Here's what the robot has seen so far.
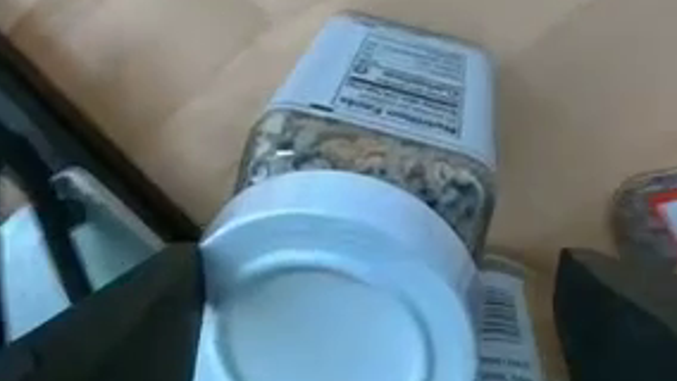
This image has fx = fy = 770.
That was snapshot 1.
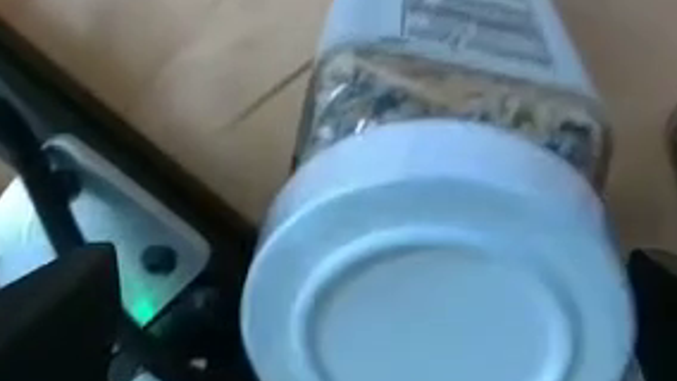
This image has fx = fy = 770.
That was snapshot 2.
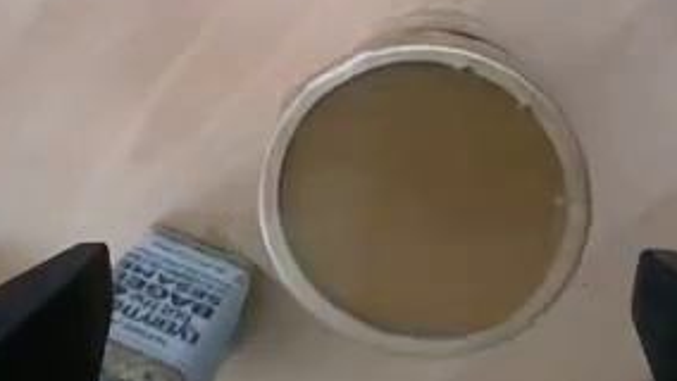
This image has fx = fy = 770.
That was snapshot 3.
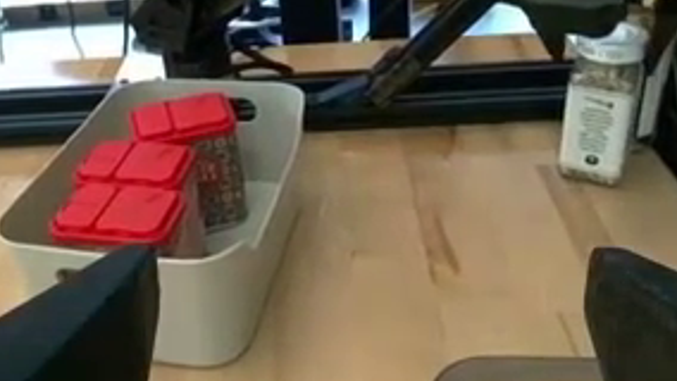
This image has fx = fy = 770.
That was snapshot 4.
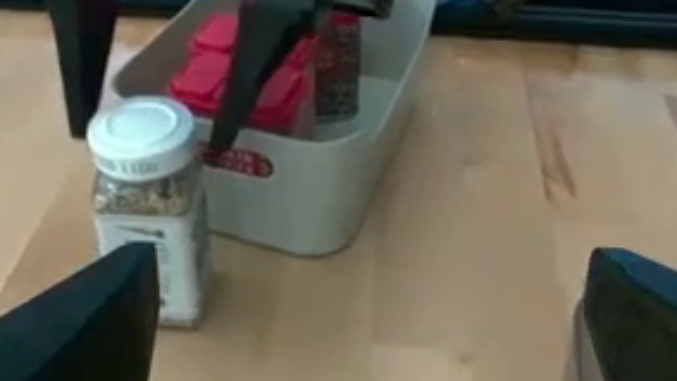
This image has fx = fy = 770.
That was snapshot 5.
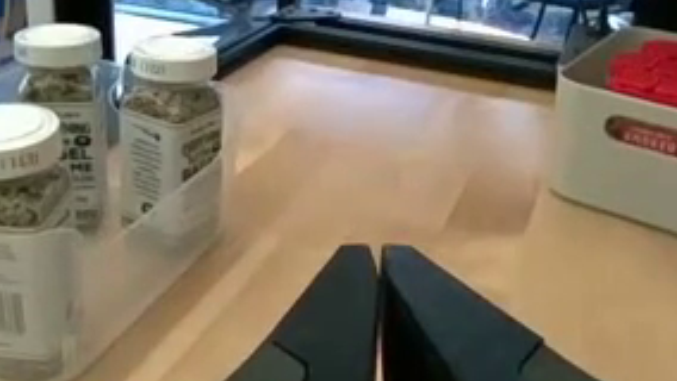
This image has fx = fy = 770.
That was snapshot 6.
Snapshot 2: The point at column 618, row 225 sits 8.1 in from the camera.
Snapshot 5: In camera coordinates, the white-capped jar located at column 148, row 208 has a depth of 12.3 in.
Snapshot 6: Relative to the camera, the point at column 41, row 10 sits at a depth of 55.3 in.
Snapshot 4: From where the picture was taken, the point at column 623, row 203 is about 21.4 in away.
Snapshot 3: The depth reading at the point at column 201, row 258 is 10.2 in.
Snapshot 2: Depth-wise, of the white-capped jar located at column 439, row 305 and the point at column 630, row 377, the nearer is the white-capped jar located at column 439, row 305.
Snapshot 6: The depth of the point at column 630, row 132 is 18.9 in.
